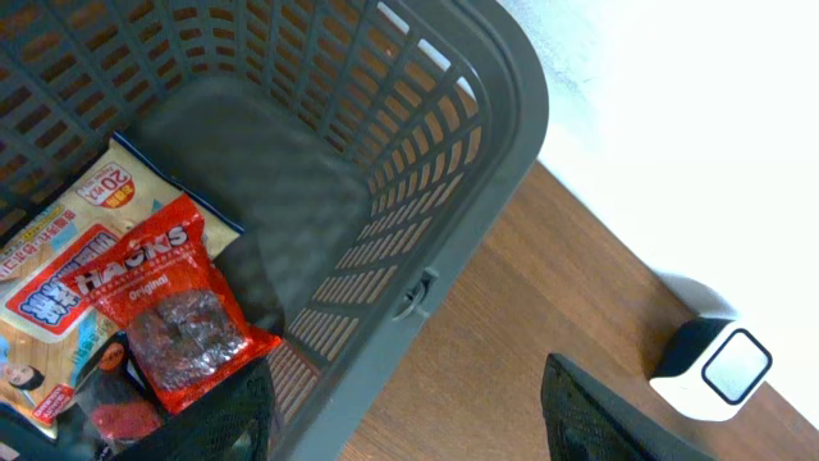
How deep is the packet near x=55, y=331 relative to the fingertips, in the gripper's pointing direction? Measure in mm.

Approximately 181 mm.

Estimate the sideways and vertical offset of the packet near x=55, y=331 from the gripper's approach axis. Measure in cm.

It's 27.6 cm left and 13.8 cm down.

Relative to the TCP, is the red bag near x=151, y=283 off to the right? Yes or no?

No

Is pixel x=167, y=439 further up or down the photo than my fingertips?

In the photo, pixel x=167, y=439 appears further down.

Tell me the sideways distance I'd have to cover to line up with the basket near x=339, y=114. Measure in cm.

It comes to 6.7 cm left.

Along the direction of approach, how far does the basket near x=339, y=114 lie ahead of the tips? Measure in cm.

32.6 cm ahead.

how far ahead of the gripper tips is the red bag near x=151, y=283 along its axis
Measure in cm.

21.0 cm from the fingertips.

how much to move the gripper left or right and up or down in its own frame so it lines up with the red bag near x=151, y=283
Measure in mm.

Shift 210 mm left and 113 mm down.

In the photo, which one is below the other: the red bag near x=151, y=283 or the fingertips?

The fingertips appear below the red bag near x=151, y=283 in the photo.

